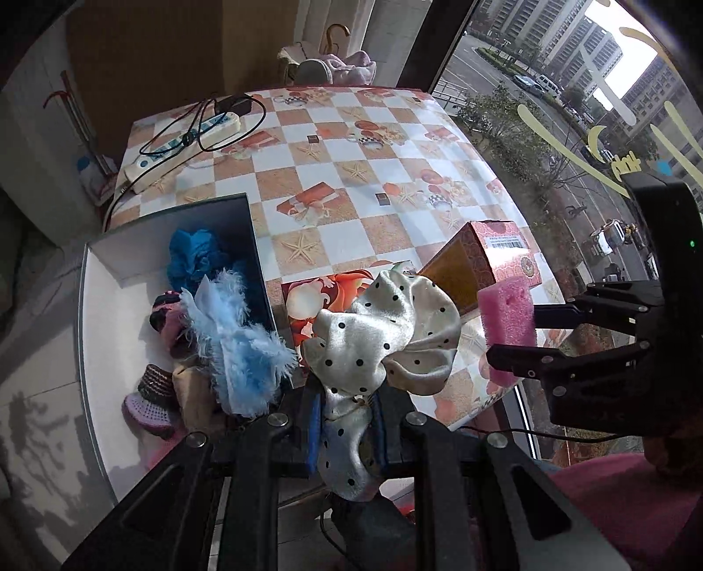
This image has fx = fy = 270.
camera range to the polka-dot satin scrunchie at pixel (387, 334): 10.0 centimeters.
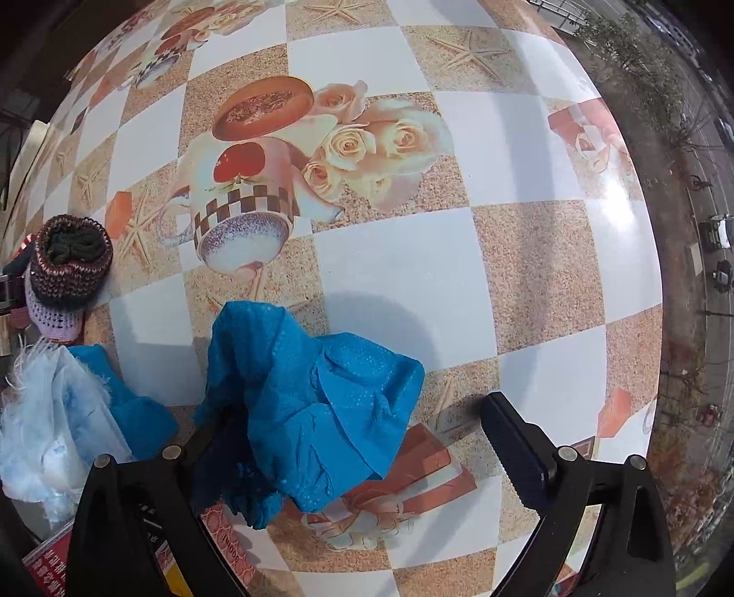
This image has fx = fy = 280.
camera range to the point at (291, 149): 10.6 centimeters.
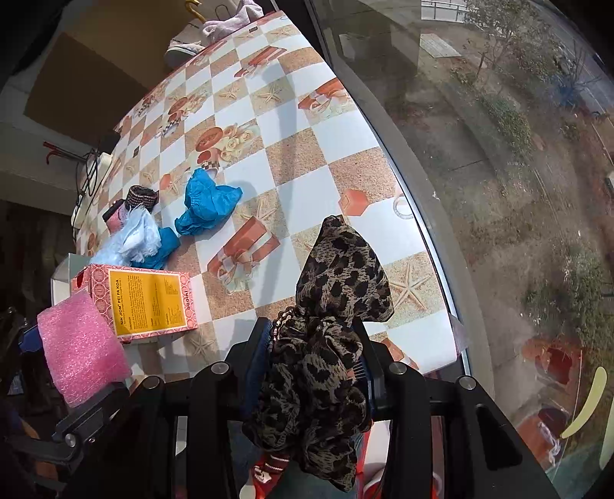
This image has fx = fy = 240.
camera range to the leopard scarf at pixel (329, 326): 9.1 centimeters.
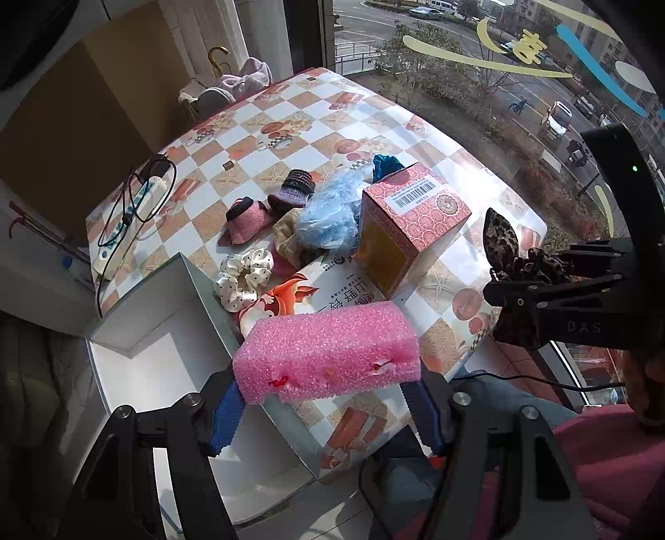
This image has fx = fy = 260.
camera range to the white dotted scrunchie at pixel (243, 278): 33.4 centimeters.
